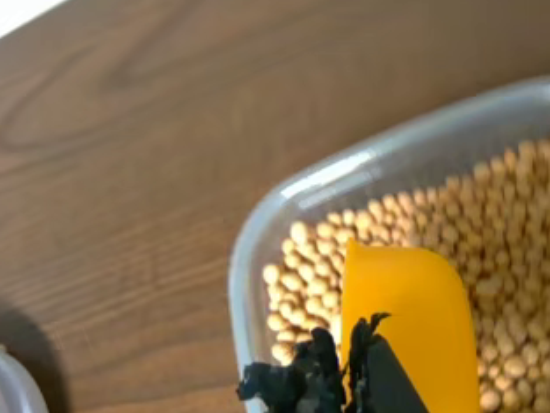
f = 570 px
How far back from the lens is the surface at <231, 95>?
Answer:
The surface at <231, 95> sits about 35.5 cm away.
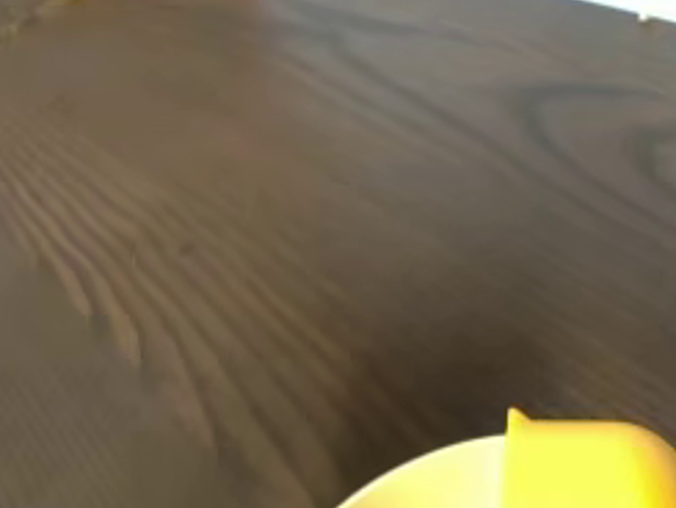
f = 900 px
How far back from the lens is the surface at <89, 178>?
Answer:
The surface at <89, 178> sits about 59.9 cm away.
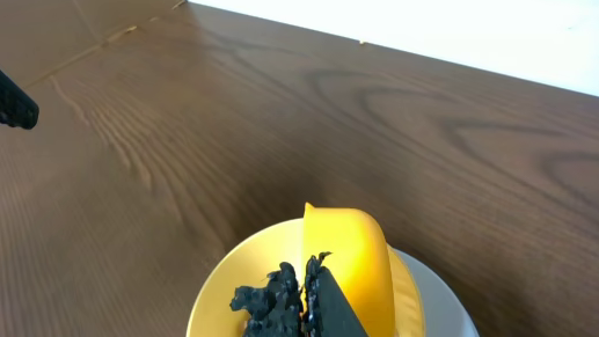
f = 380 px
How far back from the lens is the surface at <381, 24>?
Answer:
The surface at <381, 24> sits about 49.6 cm away.
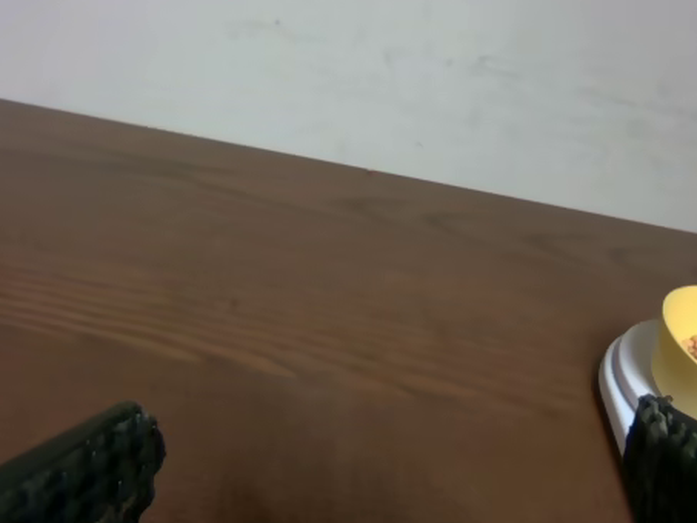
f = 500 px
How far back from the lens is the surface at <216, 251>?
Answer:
The surface at <216, 251> sits about 42.4 cm away.
